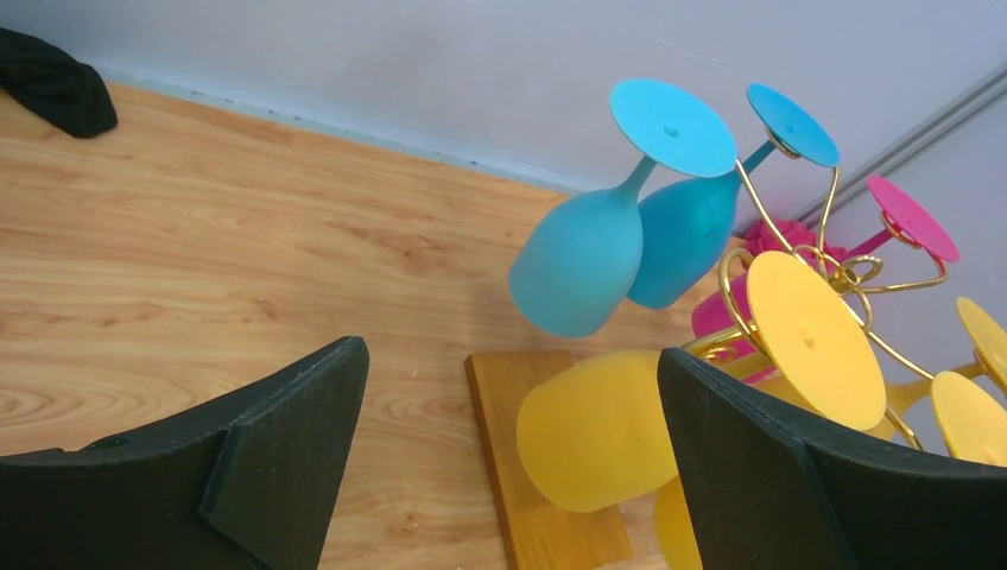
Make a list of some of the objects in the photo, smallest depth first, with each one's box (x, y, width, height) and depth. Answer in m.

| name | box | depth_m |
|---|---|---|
| blue wine glass | [508, 78, 229, 260] | 0.324 |
| pink wine glass | [691, 175, 269, 209] | 0.331 |
| blue wine glass | [627, 84, 213, 226] | 0.370 |
| wooden board | [466, 350, 167, 220] | 0.441 |
| wooden board | [0, 86, 714, 484] | 0.442 |
| black cloth | [0, 27, 118, 111] | 0.451 |

